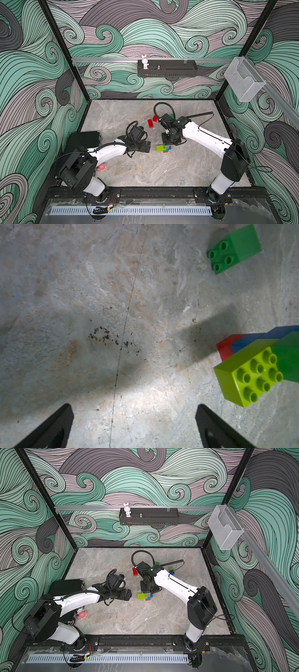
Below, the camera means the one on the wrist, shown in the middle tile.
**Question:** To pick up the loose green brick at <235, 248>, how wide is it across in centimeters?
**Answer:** The width of the loose green brick at <235, 248> is 3.2 centimetres.

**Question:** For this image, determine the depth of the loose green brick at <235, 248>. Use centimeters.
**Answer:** The loose green brick at <235, 248> has a depth from the camera of 14.8 centimetres.

